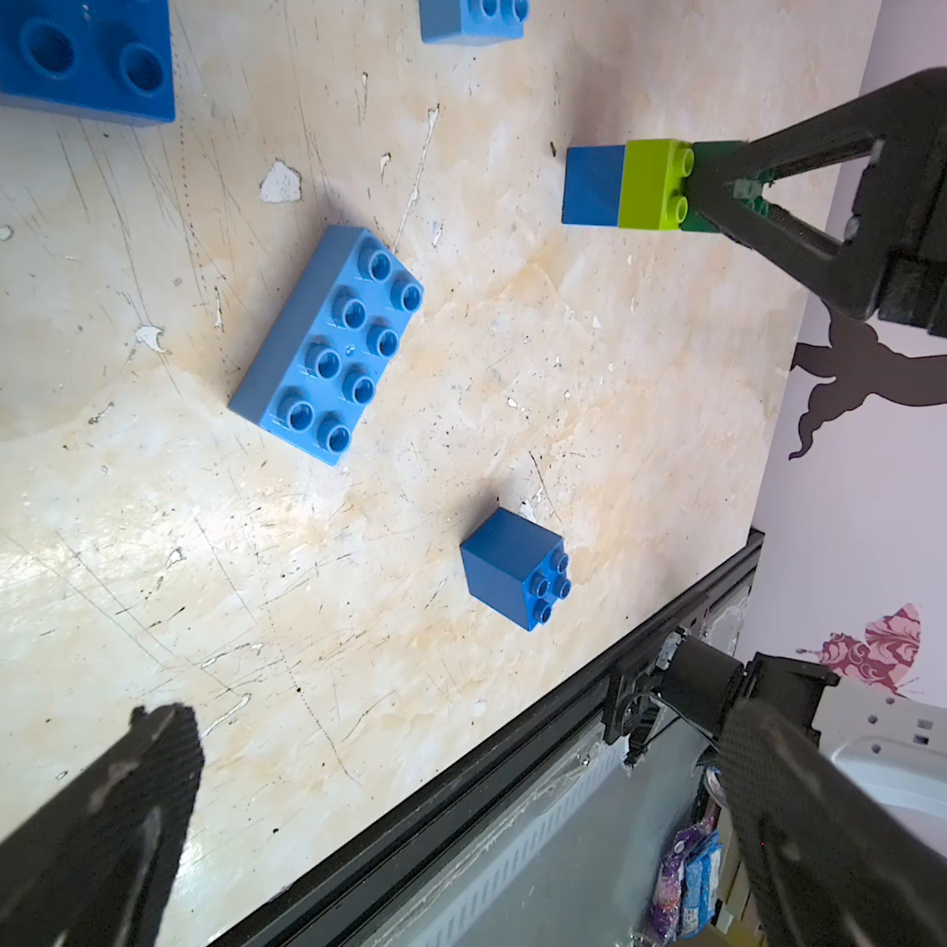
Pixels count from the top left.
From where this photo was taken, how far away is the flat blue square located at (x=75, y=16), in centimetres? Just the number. 10.8
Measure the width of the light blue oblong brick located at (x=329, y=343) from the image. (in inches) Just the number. 1.4
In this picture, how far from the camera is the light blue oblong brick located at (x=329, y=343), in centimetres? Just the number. 16.8
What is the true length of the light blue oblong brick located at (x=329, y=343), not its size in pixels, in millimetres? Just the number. 62
